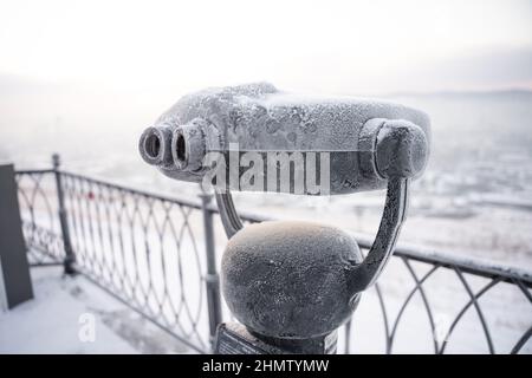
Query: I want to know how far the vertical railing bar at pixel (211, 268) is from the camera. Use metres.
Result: 2.983 metres.
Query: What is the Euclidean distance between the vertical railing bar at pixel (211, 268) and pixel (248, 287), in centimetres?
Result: 135.6 centimetres.
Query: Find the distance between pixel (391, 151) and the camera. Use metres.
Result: 1.408 metres.
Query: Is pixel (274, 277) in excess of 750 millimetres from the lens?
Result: Yes.
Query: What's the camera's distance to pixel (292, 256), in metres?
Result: 1.655 metres.
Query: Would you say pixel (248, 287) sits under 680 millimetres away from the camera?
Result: No.
